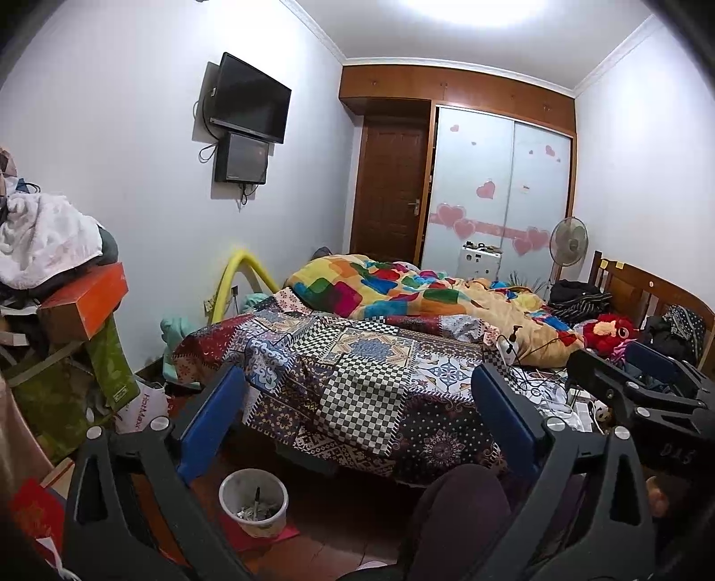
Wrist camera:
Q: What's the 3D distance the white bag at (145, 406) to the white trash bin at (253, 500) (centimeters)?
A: 54 cm.
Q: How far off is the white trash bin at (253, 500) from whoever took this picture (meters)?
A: 0.60 m.
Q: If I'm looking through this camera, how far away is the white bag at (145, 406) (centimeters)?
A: 73 cm.
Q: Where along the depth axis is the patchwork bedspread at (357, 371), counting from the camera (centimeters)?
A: 69 cm.
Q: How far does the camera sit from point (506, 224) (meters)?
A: 2.34 m.
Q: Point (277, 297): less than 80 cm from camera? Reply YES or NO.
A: NO.
